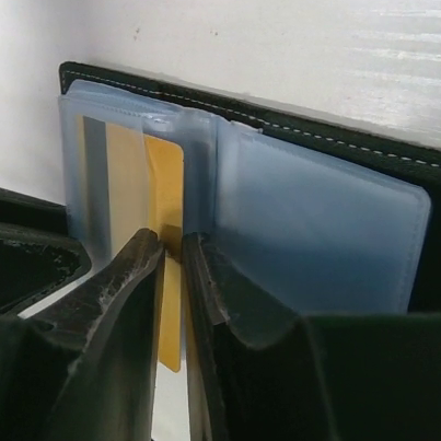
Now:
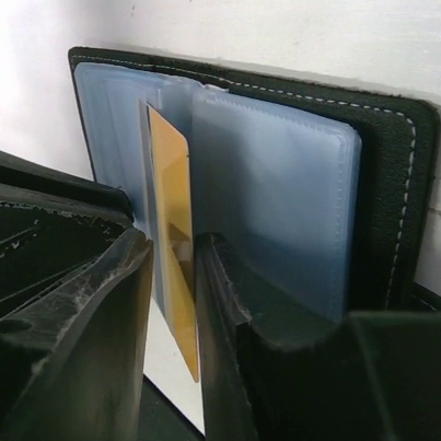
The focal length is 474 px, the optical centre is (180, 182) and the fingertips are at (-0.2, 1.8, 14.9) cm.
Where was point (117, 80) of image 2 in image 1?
[117, 104]
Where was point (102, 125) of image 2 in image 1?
[91, 150]
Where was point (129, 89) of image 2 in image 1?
[132, 115]
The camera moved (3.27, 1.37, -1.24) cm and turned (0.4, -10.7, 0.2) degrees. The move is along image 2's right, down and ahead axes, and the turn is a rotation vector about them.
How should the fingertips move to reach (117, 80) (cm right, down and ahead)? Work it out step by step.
Match in image 1: (117, 104)
Lens distortion: small
Corrected for the turn = (117, 104) rotated by (-0.4, 10.7, -0.2) degrees = (206, 108)
Shift in x = 206 - 117 = 89 px
Pixels from centre = 206 - 180 = 26 px
Depth = (focal length * move right - pixels from centre * move ahead) / shift = (474 * 3.27 - 26 * (-1.24)) / 89 = (1549.98 - (-32.24)) / 89 = 1582.22 / 89 = 17.8 cm
Right of the camera = (x - centre x) * depth / focal length = (117 - 180) * 17.8 / 474 = -2.4 cm
Down from the camera = (y - centre y) * depth / focal length = (80 - 182) * 17.8 / 474 = -3.8 cm
From the fingertips = (right, down, depth) - fingertips = (-2.4, -3.8, 17.8) - (-0.2, 1.8, 14.9) = (-2.2, -5.6, 2.9) cm
Between the fingers? no
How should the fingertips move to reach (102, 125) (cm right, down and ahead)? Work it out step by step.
Match in image 1: (91, 150)
Lens distortion: small
Corrected for the turn = (91, 150) rotated by (-0.4, 10.7, -0.2) degrees = (180, 154)
Shift in x = 180 - 102 = 78 px
Pixels from centre = 180 - 180 = 0 px
Depth = (focal length * move right - pixels from centre * move ahead) / shift = (474 * 3.27 - 0 * (-1.24)) / 78 = (1549.98 - 0) / 78 = 1549.98 / 78 = 19.9 cm
Right of the camera = (x - centre x) * depth / focal length = (102 - 180) * 19.9 / 474 = -3.3 cm
Down from the camera = (y - centre y) * depth / focal length = (125 - 182) * 19.9 / 474 = -2.4 cm
From the fingertips = (right, down, depth) - fingertips = (-3.3, -2.4, 19.9) - (-0.2, 1.8, 14.9) = (-3.1, -4.2, 5.0) cm
Between the fingers? no
